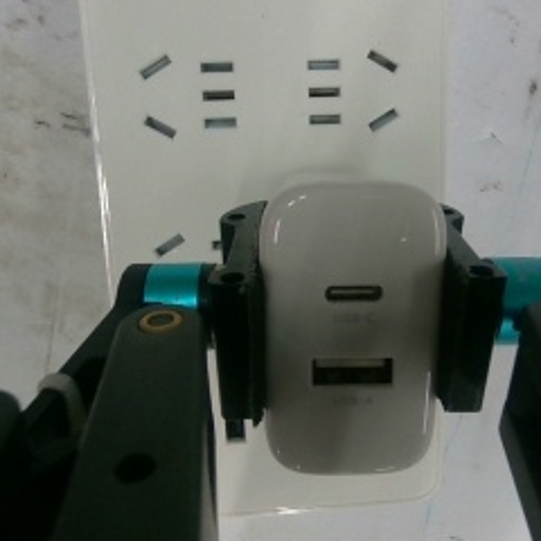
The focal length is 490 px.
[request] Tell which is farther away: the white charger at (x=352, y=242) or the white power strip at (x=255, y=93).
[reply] the white power strip
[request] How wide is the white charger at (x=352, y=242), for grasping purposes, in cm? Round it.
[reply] 3 centimeters
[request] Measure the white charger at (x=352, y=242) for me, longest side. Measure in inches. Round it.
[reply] 2 inches
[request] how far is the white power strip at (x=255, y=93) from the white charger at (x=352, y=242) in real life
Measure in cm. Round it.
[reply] 5 centimeters
